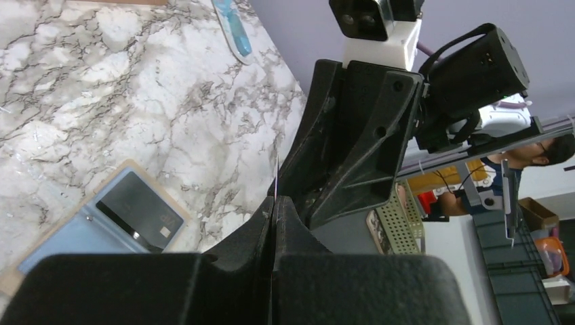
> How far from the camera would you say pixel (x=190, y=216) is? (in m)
0.379 meters.
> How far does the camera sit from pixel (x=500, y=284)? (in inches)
84.5 inches.
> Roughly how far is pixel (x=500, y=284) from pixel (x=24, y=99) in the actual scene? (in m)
2.763 meters.
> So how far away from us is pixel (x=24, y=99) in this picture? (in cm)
26.9 centimeters.
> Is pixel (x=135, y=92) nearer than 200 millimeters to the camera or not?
No.
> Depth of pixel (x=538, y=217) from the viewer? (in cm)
239.9 centimeters.
